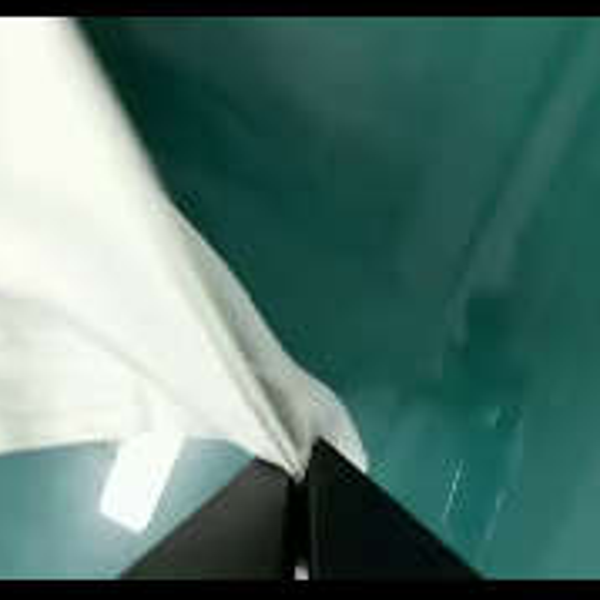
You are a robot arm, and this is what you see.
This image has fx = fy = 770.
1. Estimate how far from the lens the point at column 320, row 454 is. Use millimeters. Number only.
155
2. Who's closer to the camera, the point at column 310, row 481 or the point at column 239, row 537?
point at column 239, row 537
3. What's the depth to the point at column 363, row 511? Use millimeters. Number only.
126
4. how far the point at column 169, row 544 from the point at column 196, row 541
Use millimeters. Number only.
4
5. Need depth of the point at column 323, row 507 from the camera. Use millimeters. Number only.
130
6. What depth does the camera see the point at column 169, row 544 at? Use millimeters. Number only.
111
